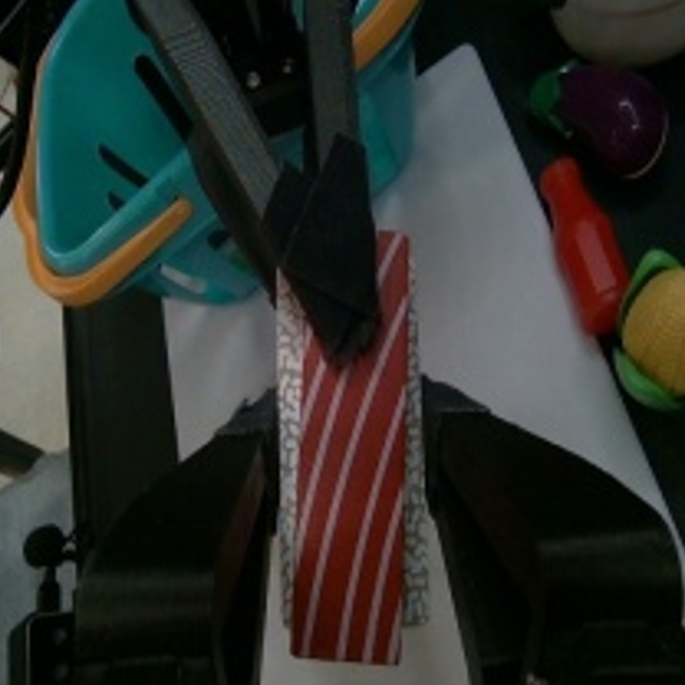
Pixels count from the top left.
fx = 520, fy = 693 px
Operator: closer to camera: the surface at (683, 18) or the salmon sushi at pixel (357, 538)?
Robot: salmon sushi at pixel (357, 538)
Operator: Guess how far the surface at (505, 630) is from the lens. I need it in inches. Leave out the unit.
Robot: 4.2
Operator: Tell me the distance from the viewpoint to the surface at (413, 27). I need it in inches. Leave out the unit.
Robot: 15.5
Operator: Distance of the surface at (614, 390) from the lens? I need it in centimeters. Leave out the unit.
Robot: 27.5
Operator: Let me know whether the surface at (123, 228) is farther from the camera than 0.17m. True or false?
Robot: True.
